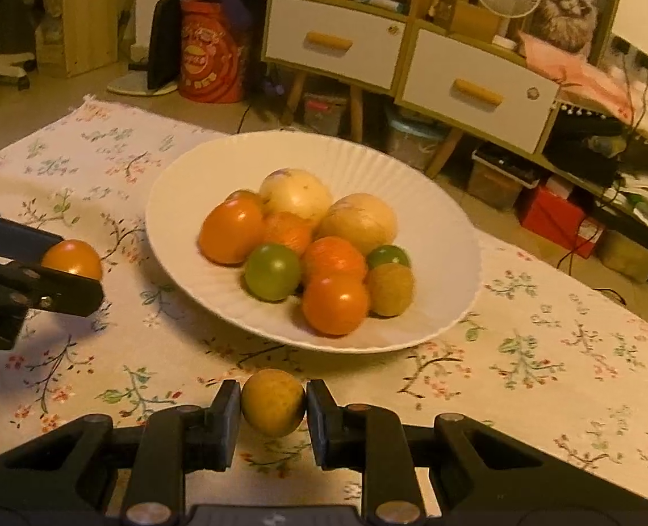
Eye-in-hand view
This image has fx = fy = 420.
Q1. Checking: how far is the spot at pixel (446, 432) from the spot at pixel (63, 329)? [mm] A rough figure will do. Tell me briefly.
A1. 208 millimetres

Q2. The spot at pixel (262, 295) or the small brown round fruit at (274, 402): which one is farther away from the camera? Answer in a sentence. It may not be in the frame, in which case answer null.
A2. The spot at pixel (262, 295) is more distant.

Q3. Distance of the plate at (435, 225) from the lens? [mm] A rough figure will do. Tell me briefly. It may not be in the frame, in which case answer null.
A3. Maybe 290 millimetres.

